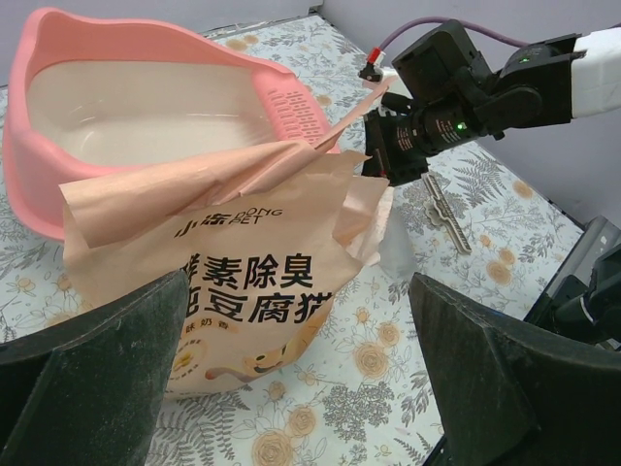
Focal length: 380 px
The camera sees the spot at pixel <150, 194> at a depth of 0.15 meters.
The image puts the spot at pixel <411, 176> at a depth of 0.49 meters.
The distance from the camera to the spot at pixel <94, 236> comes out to 0.15 meters.
